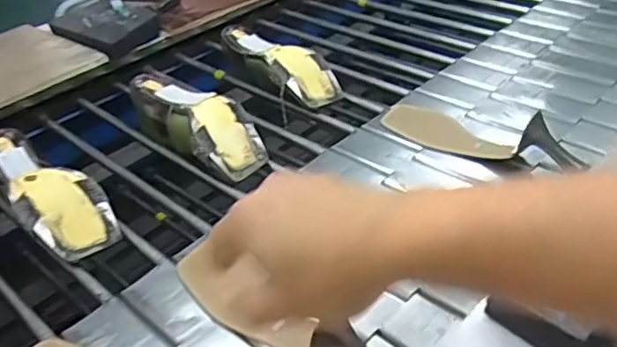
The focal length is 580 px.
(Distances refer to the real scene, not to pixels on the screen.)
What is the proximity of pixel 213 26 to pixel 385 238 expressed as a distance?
85.8cm

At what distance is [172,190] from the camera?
3.464 feet

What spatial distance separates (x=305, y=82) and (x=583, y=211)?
2.043 feet

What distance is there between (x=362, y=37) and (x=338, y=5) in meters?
0.16

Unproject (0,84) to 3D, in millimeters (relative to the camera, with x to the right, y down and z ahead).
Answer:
(-450, -131, 854)

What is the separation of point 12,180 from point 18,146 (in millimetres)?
93

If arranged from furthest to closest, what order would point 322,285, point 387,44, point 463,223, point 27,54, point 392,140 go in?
point 387,44, point 27,54, point 392,140, point 322,285, point 463,223

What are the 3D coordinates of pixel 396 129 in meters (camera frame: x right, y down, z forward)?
(0.118, -0.060, 0.783)

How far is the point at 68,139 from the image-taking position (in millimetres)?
835

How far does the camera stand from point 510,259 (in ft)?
0.82

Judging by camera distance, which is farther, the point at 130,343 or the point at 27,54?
the point at 27,54

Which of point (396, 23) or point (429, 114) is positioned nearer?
point (429, 114)

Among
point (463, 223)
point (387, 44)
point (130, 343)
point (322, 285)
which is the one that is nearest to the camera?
point (463, 223)

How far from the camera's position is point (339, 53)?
1012mm

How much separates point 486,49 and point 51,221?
27.97 inches

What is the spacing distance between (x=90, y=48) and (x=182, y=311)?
0.55 metres

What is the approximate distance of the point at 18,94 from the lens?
33.55 inches

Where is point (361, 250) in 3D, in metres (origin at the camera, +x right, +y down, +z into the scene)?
(0.026, 0.037, 0.280)

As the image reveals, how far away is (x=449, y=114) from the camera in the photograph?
0.81m

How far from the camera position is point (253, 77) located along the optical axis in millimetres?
894

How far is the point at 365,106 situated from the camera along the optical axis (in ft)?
2.76

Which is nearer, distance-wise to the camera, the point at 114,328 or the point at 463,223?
the point at 463,223

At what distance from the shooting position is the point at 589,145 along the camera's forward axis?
2.413 ft
